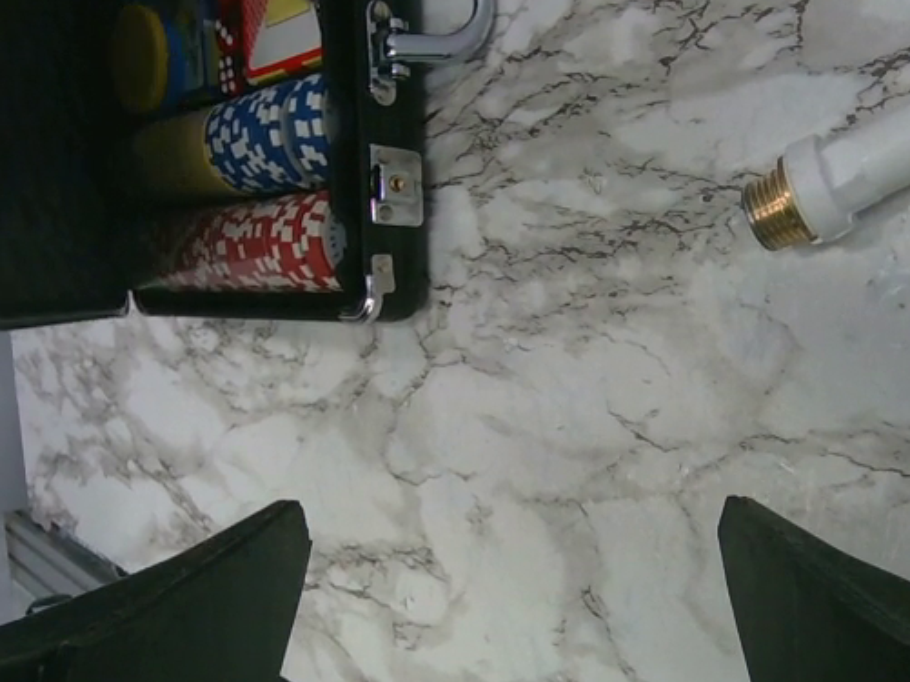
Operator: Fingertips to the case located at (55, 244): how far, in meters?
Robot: 0.335 m
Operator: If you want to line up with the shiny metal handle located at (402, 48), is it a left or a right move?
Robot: left
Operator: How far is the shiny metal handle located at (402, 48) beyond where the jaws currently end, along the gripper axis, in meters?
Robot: 0.181 m
